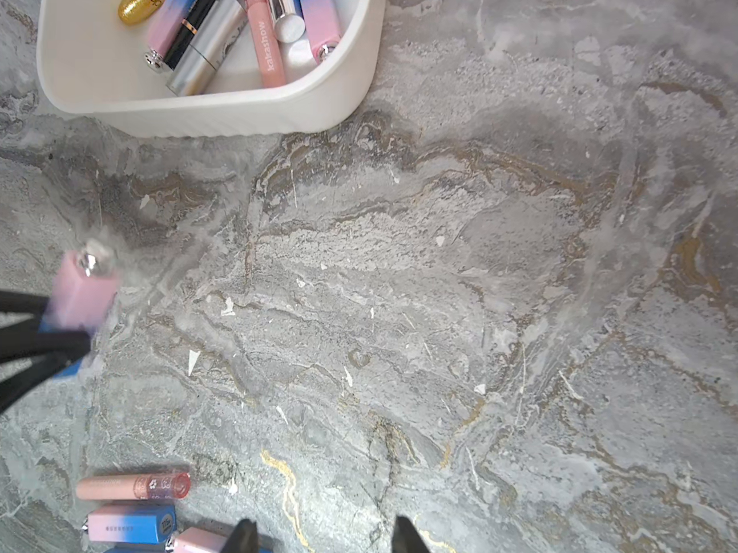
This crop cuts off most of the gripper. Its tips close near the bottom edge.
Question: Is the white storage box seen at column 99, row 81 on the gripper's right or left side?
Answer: Left

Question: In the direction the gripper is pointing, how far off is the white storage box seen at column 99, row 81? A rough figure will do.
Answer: 28cm

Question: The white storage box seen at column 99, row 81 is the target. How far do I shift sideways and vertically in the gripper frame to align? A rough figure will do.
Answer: 18cm left and 11cm up

